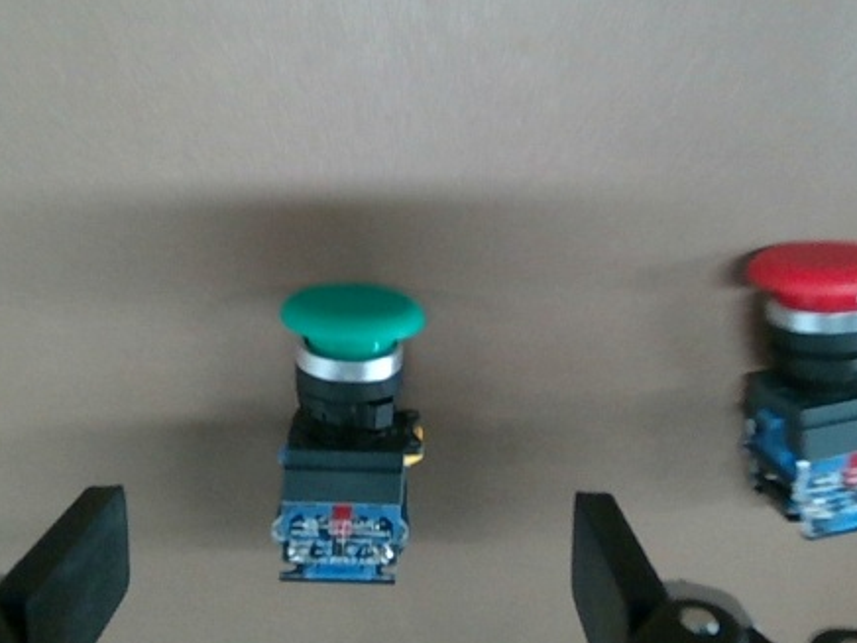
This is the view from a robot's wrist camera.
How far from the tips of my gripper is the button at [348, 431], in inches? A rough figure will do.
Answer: 2
